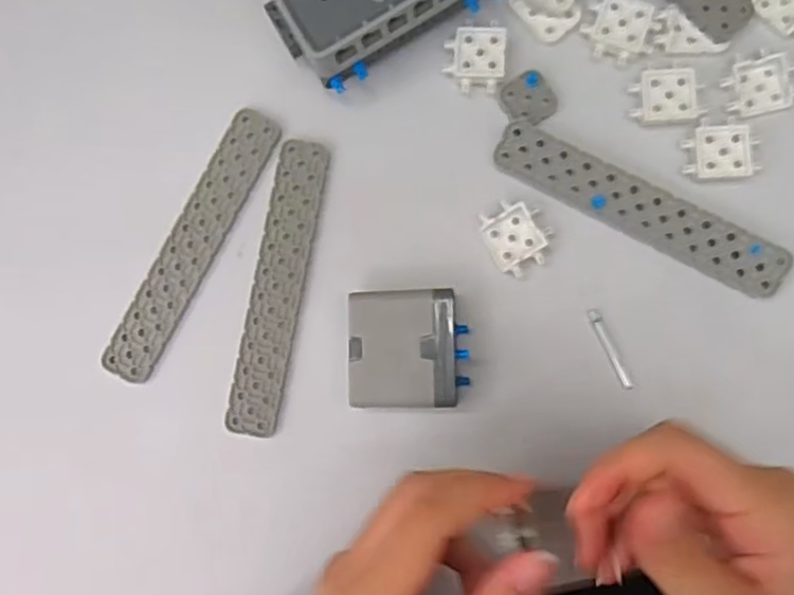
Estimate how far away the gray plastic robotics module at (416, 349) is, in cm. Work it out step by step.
Endpoints: (347, 357), (471, 357)
True size ≈ 5.9 cm
Size in pixels = 471 − 347 = 124 px
Focal length ≈ 710 px
Distance = focal length × true size / size in pixels = 710 × 5.9 / 124 = 33.8 cm
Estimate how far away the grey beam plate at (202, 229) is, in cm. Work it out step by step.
Endpoints: (265, 114), (119, 377)
True size ≈ 15.3 cm
Size in pixels = √((265 − 119)² + (377 − 114)²) = 301 px
Distance = focal length × true size / size in pixels = 710 × 15.3 / 301 = 36.1 cm
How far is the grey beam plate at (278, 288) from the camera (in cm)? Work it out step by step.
Endpoints: (308, 140), (248, 436)
True size ≈ 15.2 cm
Size in pixels = √((308 − 248)² + (436 − 140)²) = 302 px
Distance = focal length × true size / size in pixels = 710 × 15.2 / 302 = 35.7 cm
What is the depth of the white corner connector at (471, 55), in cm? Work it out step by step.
Endpoints: (470, 25), (470, 92)
True size ≈ 3.3 cm
Size in pixels = 92 − 25 = 67 px
Distance = focal length × true size / size in pixels = 710 × 3.3 / 67 = 35.0 cm
